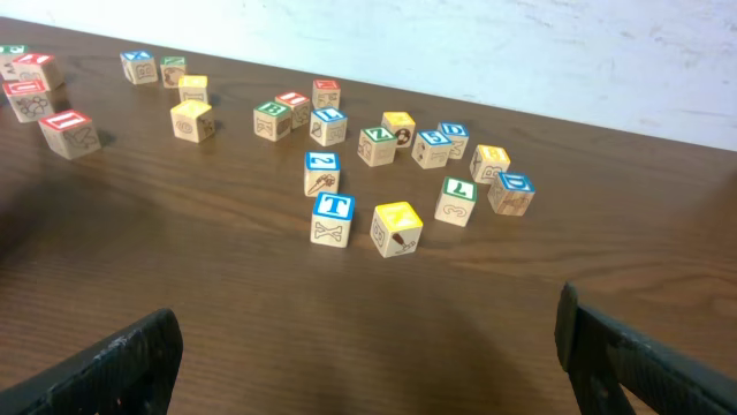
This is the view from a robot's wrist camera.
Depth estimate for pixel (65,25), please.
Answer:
roughly 57.6 centimeters
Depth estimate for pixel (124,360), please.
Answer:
roughly 7.1 centimeters
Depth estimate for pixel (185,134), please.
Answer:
roughly 38.1 centimeters
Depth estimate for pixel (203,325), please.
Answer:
roughly 23.1 centimeters
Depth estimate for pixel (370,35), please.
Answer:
roughly 53.2 centimeters
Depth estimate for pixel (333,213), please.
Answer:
roughly 28.1 centimeters
